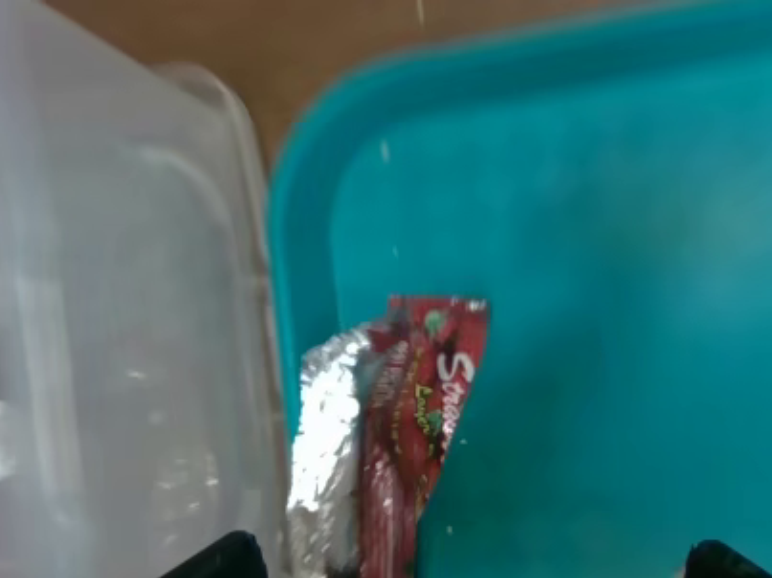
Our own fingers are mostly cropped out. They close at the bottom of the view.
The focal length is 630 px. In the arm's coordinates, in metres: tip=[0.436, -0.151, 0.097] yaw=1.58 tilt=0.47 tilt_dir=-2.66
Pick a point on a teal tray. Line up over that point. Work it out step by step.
Teal tray: at (749, 194)
Going straight down, the gripper lands at: (543, 448)
Error right in the image ≈ 0.055 m
Error up in the image ≈ 0.072 m
Image right, in the arm's axes = (cos(yaw), sin(yaw)) = (cos(1.58), sin(1.58)) = (-0.009, 1.000)
Image up, in the arm's axes = (-sin(yaw), cos(yaw)) = (-1.000, -0.009)
Move = error right × image right + error up × image up = 0.055 × (-0.009, 1.000) + 0.072 × (-1.000, -0.009) = (-0.072, 0.054) m
Target = tip + move = (0.436, -0.151) + (-0.072, 0.054) = (0.364, -0.097) m
Distance to move = √((-0.072)² + 0.054²) = 0.090 m
Lined up already (within 0.02 m)? 0.090 ≥ 0.02, so no
